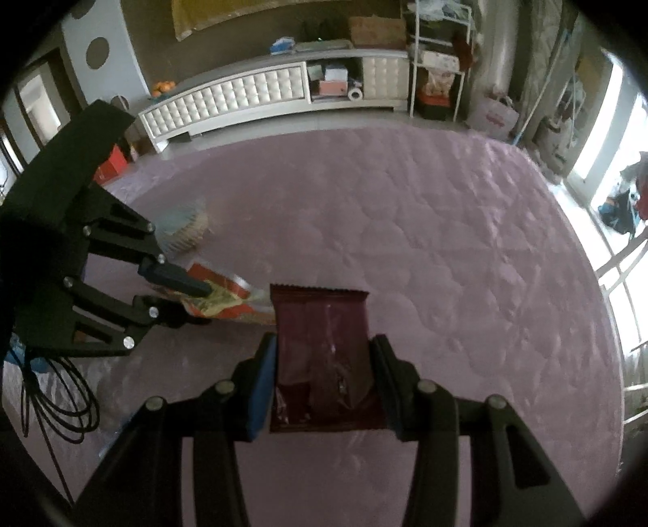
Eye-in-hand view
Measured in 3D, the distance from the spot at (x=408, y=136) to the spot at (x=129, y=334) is 15 inches.
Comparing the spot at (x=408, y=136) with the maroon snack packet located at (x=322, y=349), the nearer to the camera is the maroon snack packet located at (x=322, y=349).
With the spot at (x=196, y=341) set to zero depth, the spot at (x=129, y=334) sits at -2 inches.
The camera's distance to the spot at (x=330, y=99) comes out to 46 inches.
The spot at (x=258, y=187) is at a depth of 10 inches.
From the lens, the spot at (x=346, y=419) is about 4 inches away.
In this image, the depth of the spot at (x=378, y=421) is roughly 4 inches.
